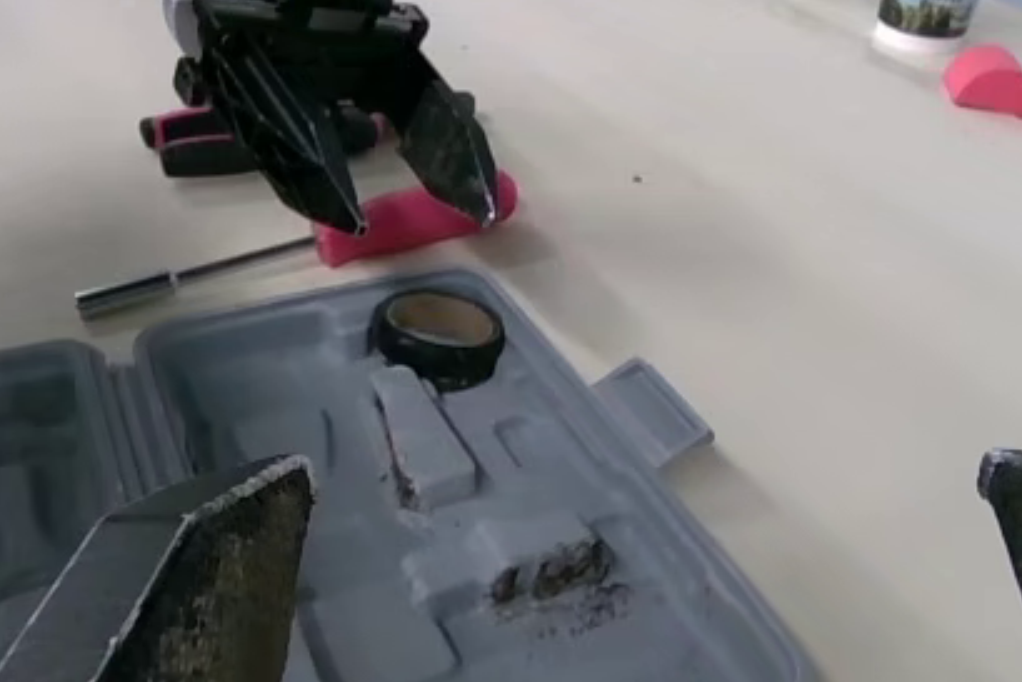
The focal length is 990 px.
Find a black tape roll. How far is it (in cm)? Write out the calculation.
Location: (441, 333)
Endpoints: (380, 307), (497, 365)
Size in the image = √((497 − 380)² + (365 − 307)²) = 131 px
Actual size ≈ 4.4 cm
Depth = focal length × actual size / size in the image = 990 × 4.4 / 131 = 33.3 cm
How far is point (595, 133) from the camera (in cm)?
47.4
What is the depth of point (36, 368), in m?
0.285
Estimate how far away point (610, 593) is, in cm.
25.1
